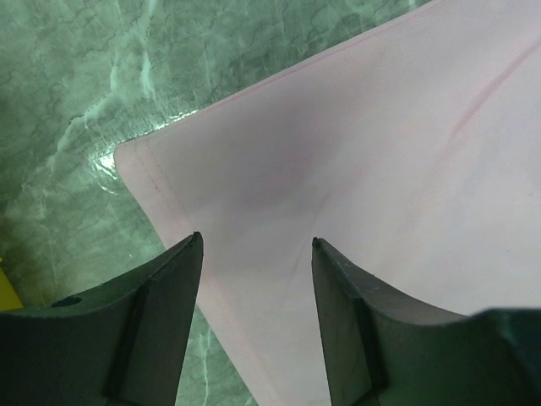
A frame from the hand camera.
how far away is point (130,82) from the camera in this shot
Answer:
6.4 inches
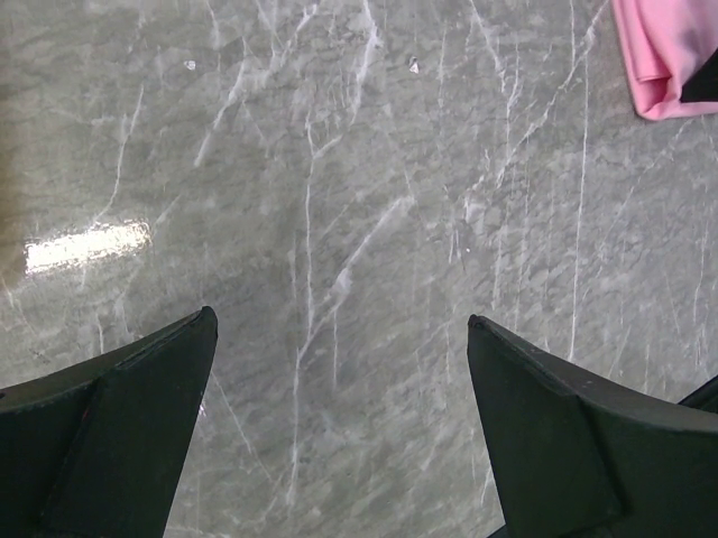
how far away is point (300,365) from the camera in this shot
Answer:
12.5 inches
